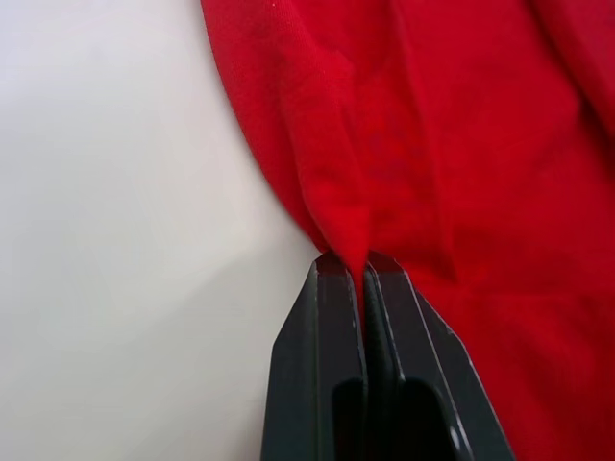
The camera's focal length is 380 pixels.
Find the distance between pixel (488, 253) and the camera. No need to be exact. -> The camera sees pixel (488, 253) at a depth of 101 mm.
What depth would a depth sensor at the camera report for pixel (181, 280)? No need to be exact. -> Pixel (181, 280) sits 95 mm from the camera.
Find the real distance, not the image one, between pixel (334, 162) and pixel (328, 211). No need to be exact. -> From pixel (334, 162) to pixel (328, 211) it is 13 mm.
